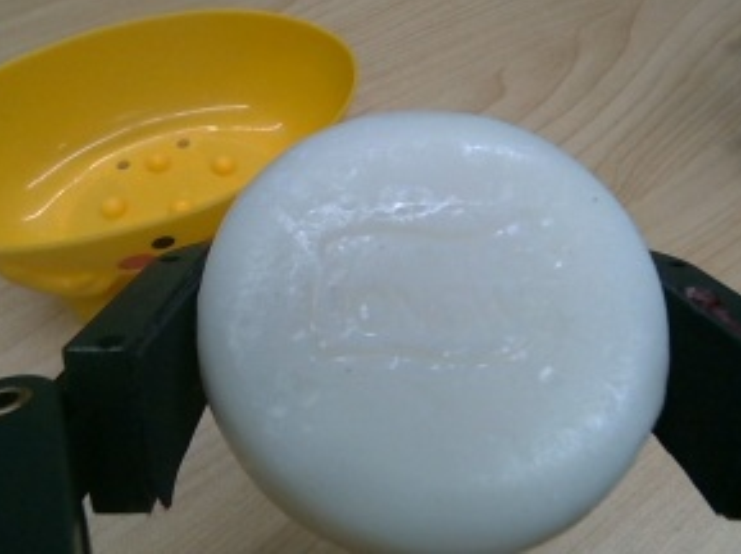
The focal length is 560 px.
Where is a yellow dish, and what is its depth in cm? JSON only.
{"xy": [78, 165], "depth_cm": 17.4}
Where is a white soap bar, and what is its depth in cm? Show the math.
Pixel: (432, 329)
Opposite edges: (201, 333), (665, 333)
Span in pixels = 665 - 201 = 464 px
Real span ≈ 6.1 cm
Distance = focal length * real span / span in pixels = 560 * 6.1 / 464 = 7.4 cm
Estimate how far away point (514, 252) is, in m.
0.073
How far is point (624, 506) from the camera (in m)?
0.160
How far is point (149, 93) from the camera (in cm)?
17.9
